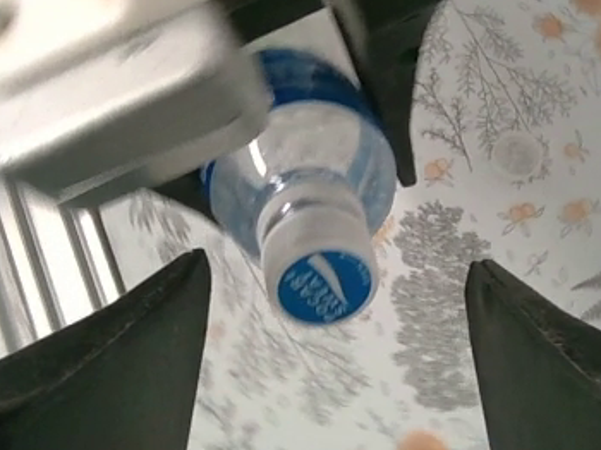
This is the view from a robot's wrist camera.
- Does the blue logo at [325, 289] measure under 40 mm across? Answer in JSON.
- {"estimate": true}
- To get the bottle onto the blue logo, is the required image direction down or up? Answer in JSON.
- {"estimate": "down"}
